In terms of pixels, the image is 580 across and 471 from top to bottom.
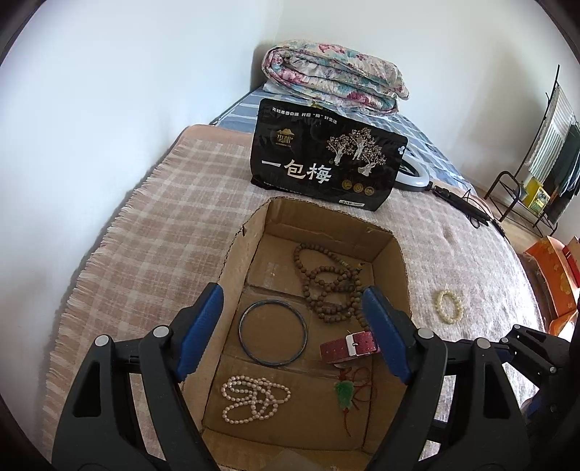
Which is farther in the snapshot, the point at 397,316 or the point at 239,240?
the point at 239,240

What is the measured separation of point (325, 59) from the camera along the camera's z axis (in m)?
0.80

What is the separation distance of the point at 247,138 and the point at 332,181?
0.799 ft

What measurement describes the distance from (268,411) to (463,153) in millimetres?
2205

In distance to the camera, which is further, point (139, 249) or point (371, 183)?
point (371, 183)

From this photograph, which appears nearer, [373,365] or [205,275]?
[373,365]

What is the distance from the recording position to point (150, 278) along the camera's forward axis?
21.4 cm

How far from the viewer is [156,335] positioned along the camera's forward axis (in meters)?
0.07

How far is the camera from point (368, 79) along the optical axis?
0.86 metres

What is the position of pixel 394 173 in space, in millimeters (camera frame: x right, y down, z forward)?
(170, -90, 329)

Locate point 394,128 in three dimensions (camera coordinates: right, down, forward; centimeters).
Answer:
(51.8, -50.1, 95.1)

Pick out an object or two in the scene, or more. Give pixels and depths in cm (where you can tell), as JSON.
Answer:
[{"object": "looped pearl necklace", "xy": [256, 399]}, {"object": "open brown cardboard box", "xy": [390, 253], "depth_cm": 25.2}, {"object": "thin dark bangle", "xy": [273, 333]}]

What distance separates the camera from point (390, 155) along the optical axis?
318 mm

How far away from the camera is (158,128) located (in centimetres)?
34.5

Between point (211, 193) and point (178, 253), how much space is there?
0.12 meters

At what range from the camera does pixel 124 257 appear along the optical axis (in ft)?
0.73

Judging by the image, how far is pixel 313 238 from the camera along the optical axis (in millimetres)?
284

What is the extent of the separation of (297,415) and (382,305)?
15.0 centimetres
